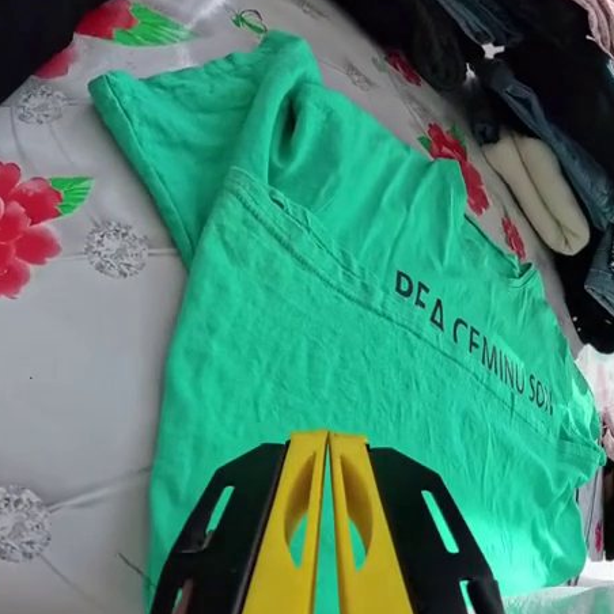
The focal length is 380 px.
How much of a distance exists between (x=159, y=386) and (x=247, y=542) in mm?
139

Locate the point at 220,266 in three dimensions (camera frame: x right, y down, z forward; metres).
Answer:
(-0.050, -0.025, 0.226)

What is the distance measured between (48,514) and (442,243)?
404 mm

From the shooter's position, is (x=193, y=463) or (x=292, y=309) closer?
(x=193, y=463)

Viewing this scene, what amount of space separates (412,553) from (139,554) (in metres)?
0.151

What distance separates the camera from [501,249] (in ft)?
1.704

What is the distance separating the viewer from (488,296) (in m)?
0.452

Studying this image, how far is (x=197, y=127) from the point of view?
0.259 meters

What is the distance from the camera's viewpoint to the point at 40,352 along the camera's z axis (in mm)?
163

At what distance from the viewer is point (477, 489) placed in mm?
322

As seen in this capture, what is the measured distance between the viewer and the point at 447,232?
0.409 meters

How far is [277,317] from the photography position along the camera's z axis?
24.5 cm

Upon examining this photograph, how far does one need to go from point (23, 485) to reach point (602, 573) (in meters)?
1.174

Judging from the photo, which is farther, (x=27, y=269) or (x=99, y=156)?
(x=99, y=156)

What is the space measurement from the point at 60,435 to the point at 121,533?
2.20 inches

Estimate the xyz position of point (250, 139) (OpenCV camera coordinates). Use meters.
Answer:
(-0.039, -0.118, 0.261)

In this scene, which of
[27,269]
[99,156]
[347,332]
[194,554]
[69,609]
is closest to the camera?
[194,554]

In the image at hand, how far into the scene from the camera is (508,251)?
22.86 inches

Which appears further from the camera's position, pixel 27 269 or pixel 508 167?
pixel 508 167

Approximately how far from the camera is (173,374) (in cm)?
19.2

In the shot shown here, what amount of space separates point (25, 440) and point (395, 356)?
0.261 m

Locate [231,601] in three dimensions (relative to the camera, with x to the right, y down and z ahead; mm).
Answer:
(-16, 54, 56)

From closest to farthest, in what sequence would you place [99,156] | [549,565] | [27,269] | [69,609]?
[69,609] < [27,269] < [99,156] < [549,565]
